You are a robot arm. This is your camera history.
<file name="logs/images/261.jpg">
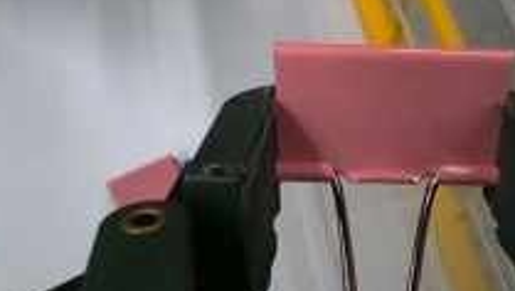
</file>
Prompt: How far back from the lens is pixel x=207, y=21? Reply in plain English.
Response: 40.0 cm from the camera.

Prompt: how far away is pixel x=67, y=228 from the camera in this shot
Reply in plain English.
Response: 35.4 cm.

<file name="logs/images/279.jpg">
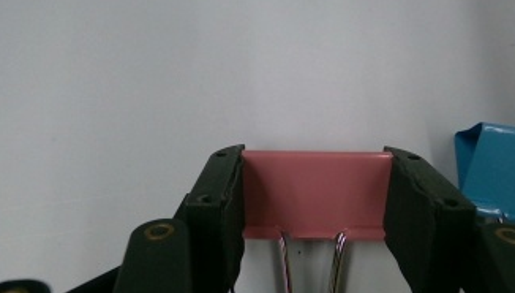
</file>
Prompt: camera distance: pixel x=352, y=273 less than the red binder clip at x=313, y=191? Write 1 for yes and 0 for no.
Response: 0

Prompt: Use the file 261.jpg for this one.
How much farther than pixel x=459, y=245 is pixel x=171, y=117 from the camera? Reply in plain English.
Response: Depth difference is 7.4 cm.

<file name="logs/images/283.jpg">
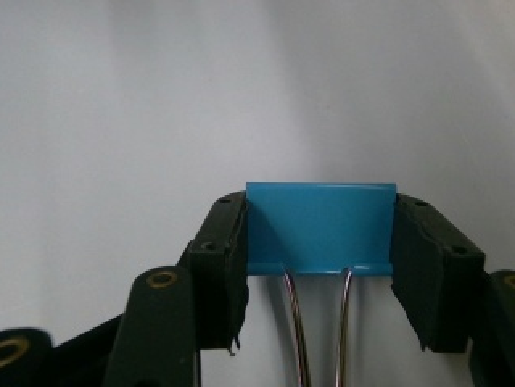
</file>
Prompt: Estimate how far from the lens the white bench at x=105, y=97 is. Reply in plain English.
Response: Around 15.4 cm.

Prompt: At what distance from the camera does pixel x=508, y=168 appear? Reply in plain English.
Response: 11.7 cm or so.

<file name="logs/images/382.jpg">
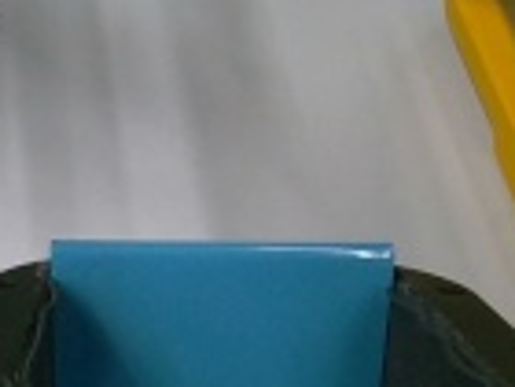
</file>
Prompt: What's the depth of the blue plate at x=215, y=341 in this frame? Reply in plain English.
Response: 8.7 cm.

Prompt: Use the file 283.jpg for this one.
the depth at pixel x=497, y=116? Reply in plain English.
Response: Pixel x=497, y=116 sits about 12.4 cm away.

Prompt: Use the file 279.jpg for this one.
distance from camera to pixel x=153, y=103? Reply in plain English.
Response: Maybe 12.7 cm.

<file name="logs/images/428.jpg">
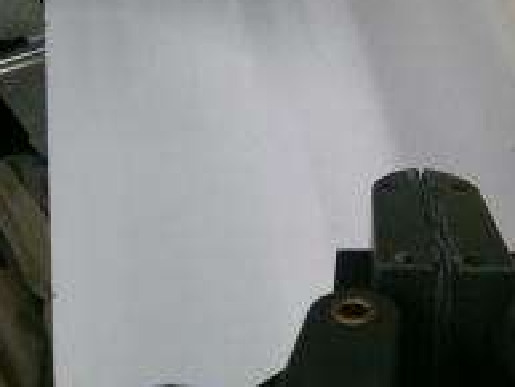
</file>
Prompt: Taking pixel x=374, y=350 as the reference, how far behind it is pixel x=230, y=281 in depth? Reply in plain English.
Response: It's 24.1 cm farther away.

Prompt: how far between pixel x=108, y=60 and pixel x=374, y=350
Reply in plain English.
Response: Approximately 36.6 cm.

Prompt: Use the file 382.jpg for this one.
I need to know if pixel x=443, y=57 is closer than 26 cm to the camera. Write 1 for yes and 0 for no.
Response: 0

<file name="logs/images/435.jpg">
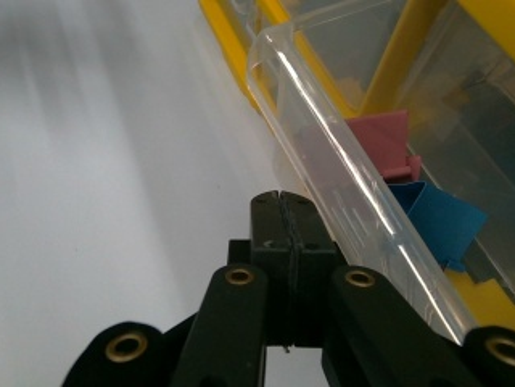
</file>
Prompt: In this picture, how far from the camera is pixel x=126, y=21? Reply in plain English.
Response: Roughly 37.7 cm from the viewpoint.

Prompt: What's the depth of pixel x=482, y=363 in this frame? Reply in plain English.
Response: The camera is 5.5 cm from pixel x=482, y=363.

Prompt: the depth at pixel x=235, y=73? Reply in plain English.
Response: Maybe 33.4 cm.

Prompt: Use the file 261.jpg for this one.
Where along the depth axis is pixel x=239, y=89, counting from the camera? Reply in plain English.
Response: That's 37.7 cm.

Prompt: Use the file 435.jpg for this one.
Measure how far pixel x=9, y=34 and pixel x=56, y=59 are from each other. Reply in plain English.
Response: Around 7.0 cm, point to point.

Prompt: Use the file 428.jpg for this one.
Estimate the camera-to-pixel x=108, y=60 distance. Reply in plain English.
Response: Roughly 39.8 cm from the viewpoint.

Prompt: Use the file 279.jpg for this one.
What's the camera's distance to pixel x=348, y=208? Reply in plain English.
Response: About 8.4 cm.

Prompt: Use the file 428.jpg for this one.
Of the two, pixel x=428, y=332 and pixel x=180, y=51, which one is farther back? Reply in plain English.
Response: Pixel x=180, y=51.

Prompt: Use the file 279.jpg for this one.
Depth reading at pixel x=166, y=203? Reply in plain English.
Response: Maybe 11.7 cm.

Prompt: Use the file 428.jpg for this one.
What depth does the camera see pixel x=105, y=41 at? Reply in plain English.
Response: It's about 40.7 cm away.

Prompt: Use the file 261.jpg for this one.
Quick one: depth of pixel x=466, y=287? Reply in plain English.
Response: I'd say 29.8 cm.

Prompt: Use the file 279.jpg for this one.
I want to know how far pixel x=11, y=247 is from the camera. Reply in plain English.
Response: 11.9 cm, roughly.

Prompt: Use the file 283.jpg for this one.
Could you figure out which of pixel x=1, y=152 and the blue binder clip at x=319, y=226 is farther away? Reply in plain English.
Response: Pixel x=1, y=152.

